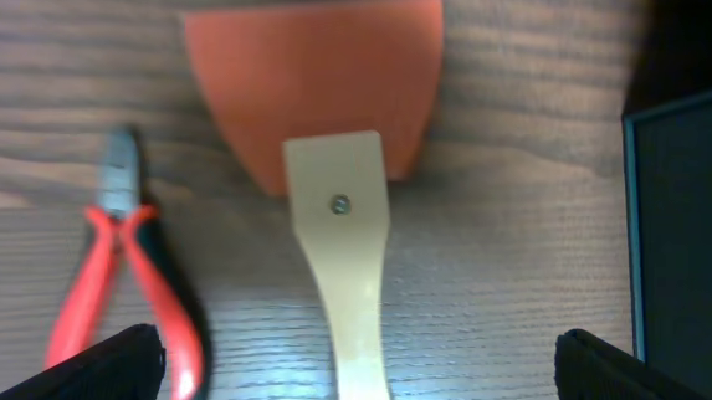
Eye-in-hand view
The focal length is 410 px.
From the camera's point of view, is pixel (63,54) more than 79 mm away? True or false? True.
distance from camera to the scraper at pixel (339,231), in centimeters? 14.1 cm.
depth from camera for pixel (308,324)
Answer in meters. 0.156 m.
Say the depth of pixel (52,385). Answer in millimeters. 64 mm.
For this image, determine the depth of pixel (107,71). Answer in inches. 6.0 in.
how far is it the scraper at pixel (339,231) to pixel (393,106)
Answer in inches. 2.0 in.
